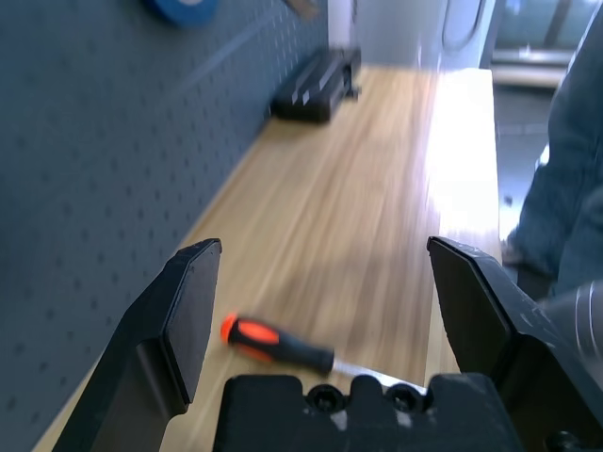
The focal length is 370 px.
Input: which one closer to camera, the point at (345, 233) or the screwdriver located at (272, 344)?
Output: the screwdriver located at (272, 344)
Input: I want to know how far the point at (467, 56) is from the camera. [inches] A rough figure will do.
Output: 36 inches
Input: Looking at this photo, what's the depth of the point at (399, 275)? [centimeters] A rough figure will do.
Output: 31 centimeters
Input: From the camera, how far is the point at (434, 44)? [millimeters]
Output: 912 millimeters
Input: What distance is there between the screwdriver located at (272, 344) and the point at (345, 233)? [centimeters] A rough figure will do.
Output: 13 centimeters
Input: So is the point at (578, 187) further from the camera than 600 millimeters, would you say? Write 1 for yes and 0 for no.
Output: 1
